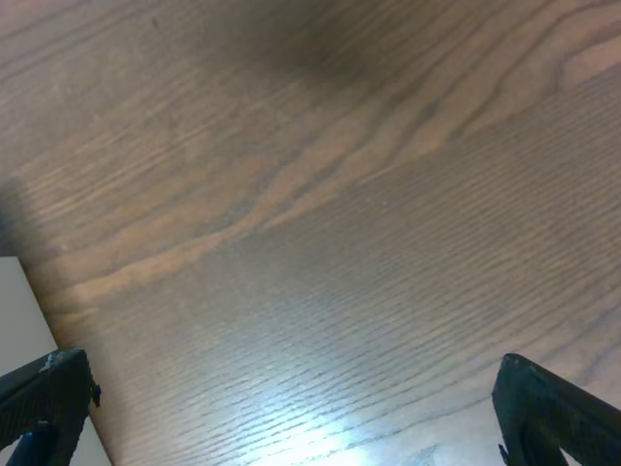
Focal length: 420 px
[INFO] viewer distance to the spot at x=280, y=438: 29.7 centimeters.
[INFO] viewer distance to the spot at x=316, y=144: 29.7 centimeters.
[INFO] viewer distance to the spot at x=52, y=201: 31.2 centimeters.
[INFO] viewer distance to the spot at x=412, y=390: 29.0 centimeters.
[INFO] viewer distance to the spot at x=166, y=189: 30.5 centimeters.
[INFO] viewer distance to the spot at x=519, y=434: 8.8 centimeters.
